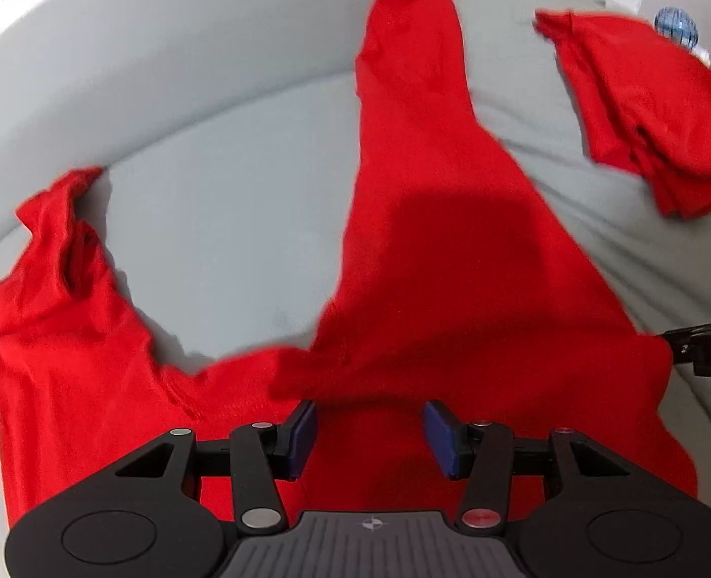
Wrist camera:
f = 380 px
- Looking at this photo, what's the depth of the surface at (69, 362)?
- About 0.20 metres.
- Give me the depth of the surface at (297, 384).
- About 0.18 metres.
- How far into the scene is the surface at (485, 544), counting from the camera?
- About 0.05 metres.
